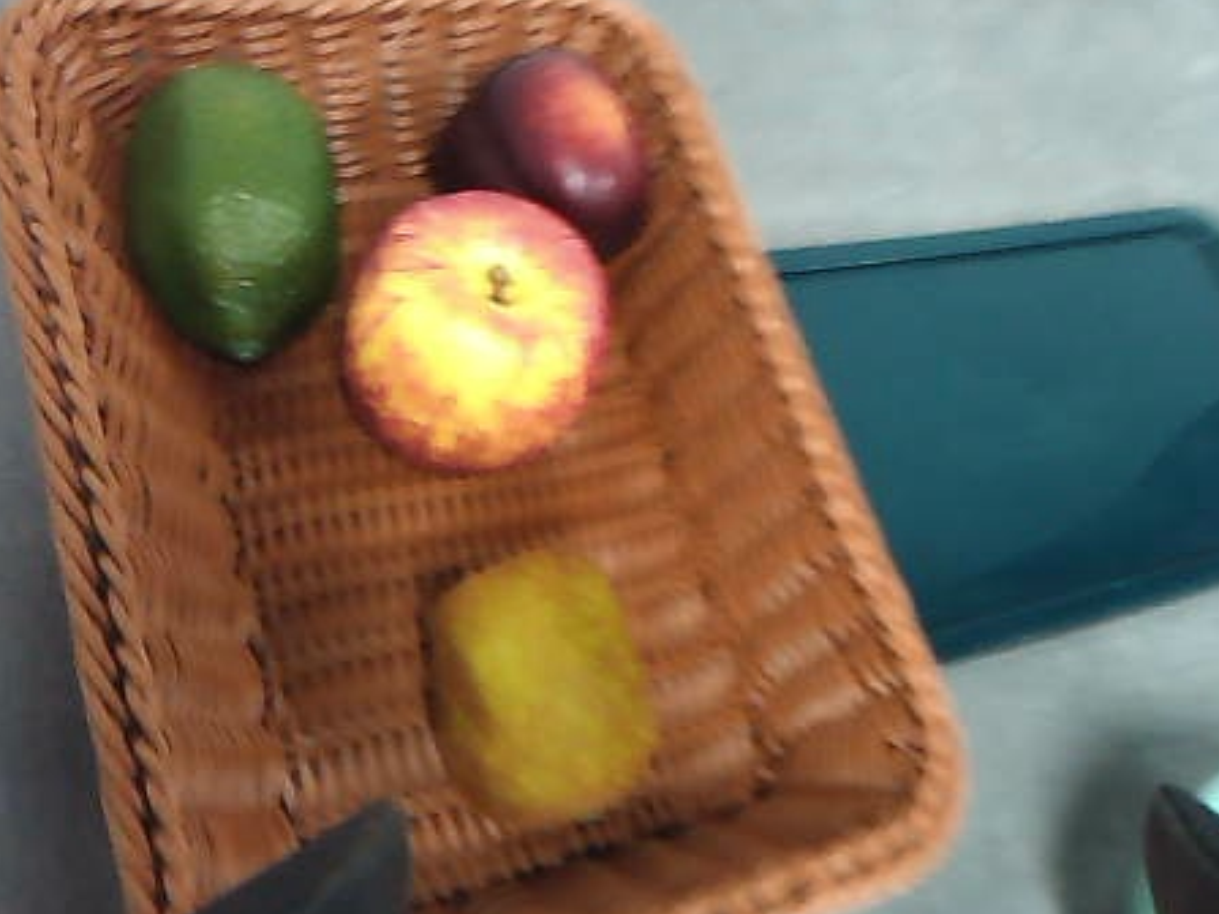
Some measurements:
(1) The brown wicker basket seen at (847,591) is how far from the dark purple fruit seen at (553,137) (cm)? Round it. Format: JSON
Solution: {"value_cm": 15}
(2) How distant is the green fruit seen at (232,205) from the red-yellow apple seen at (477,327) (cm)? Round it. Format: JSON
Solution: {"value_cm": 7}
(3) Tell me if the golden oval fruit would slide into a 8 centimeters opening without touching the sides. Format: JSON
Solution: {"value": true}
